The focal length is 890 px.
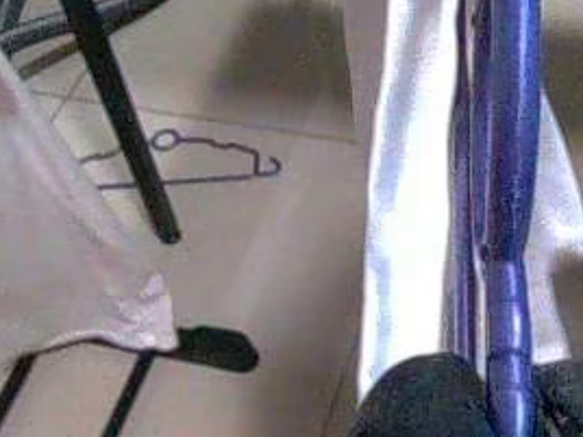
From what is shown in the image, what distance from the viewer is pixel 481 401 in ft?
0.26

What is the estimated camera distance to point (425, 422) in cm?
7.4

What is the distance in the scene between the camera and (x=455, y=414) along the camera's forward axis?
0.07m

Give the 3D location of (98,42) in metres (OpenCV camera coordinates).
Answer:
(-0.186, -0.169, 0.936)

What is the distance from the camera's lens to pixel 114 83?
0.98 metres

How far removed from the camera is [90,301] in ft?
3.21

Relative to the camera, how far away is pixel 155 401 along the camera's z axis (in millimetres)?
1048

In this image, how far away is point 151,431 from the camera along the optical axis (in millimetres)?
1024

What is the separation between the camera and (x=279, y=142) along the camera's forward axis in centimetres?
127.0

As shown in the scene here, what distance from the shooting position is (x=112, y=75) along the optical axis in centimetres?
97.0
